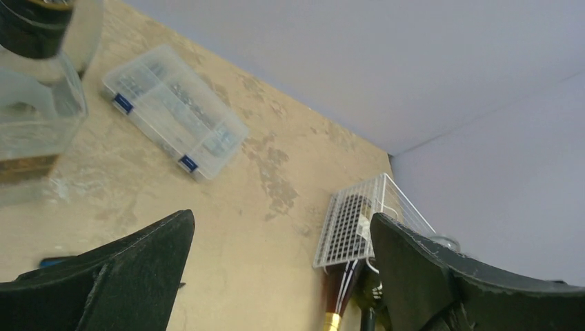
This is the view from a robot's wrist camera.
Cropping away the lower part of the picture bit by bit, which of the black cap at (35, 20) or the bottle at (43, 109) is the last to remain?
the black cap
If the black cap at (35, 20) slid sideways at a constant speed, which way, left or right, would get it out of the photo sooner?
left
Swiping the bottle at (43, 109) toward the gripper: left or right, from the camera's view?
right
